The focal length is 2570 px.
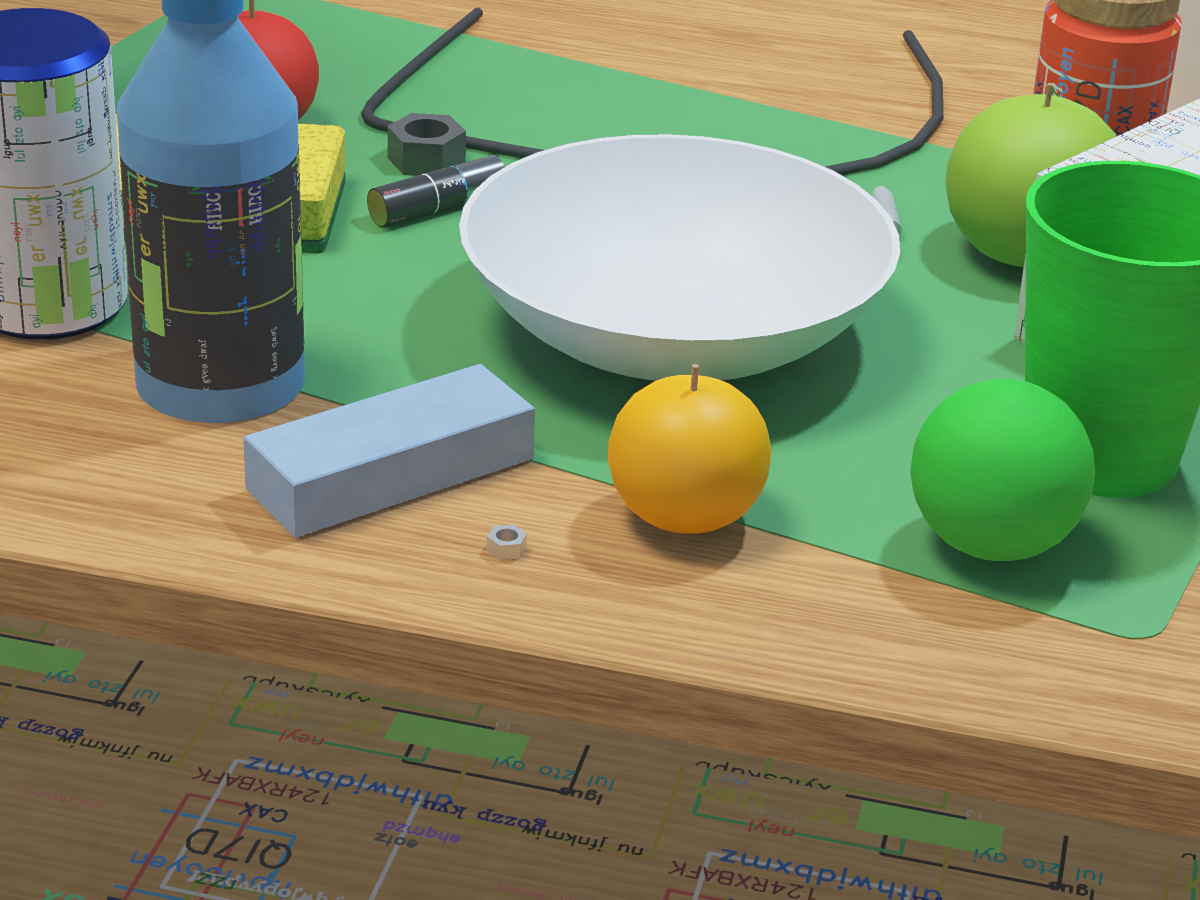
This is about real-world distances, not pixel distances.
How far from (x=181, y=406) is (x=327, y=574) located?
0.121 m

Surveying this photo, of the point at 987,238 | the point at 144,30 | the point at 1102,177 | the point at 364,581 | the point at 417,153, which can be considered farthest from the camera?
the point at 144,30

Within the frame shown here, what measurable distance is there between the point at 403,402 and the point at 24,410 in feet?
0.510

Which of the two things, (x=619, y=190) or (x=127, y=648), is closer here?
(x=619, y=190)

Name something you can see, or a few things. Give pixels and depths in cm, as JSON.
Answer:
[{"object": "ball", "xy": [1002, 470], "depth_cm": 90.7}, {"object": "battery", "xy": [429, 191], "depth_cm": 115.4}]

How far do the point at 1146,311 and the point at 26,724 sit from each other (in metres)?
1.101

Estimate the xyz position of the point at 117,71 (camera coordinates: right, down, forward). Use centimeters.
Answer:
(-24.1, -18.9, 128.4)

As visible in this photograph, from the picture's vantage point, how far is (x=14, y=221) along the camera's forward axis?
3.362 feet

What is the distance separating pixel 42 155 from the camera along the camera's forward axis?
3.316 feet

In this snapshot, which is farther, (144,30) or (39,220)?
(144,30)

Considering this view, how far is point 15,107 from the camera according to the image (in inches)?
39.29

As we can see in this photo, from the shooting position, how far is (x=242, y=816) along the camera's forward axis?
174.5cm

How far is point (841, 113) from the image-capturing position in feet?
4.190

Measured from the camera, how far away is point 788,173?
112.3 centimetres

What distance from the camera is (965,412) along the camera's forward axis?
92.0 cm

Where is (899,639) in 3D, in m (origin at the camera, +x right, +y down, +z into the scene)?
(0.106, 0.067, 0.907)

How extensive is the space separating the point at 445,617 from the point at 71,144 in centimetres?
26.0

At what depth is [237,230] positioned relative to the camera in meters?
0.967
